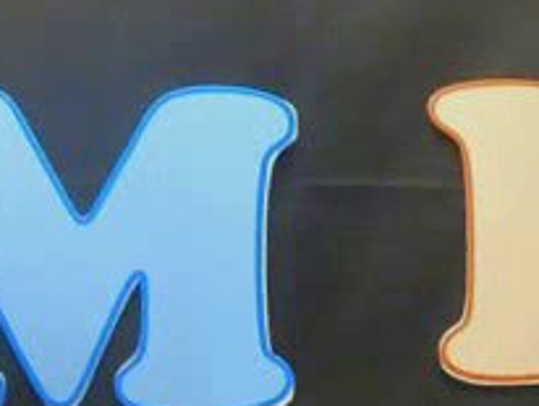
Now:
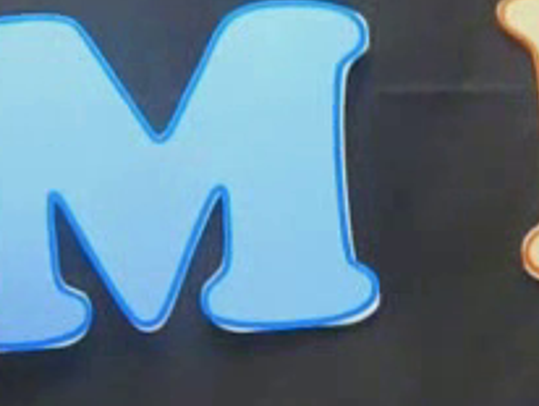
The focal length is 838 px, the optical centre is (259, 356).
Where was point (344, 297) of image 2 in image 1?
[258, 388]
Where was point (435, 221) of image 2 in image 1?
[354, 315]
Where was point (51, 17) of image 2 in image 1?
out of view
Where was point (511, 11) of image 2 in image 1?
[442, 105]
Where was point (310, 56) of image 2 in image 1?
[236, 144]
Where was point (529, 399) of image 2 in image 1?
out of view
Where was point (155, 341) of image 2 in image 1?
out of view
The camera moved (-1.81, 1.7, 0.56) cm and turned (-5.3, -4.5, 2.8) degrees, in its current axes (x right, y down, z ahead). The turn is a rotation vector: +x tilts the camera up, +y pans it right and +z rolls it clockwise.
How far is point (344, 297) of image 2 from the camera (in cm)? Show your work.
In image 1: (258, 388)
Lens distortion: too large to triangulate
Depth ≈ 68.2 cm
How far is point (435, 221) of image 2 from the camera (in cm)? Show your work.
In image 1: (354, 315)
Lens distortion: too large to triangulate
Depth ≈ 67.6 cm
